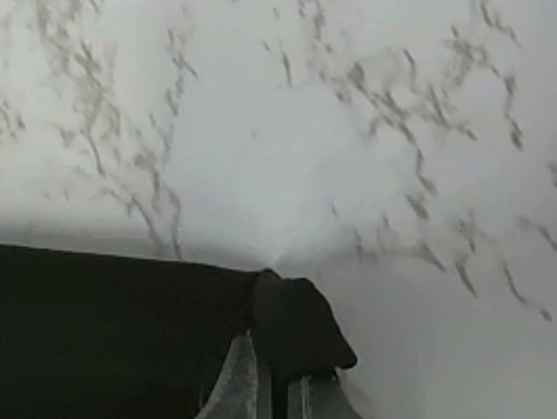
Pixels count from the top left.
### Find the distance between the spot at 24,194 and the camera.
173 millimetres

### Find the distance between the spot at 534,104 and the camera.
140 millimetres

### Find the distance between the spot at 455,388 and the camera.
146 millimetres

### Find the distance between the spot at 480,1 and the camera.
142 millimetres

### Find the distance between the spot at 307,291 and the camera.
152 millimetres

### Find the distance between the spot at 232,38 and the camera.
157 millimetres

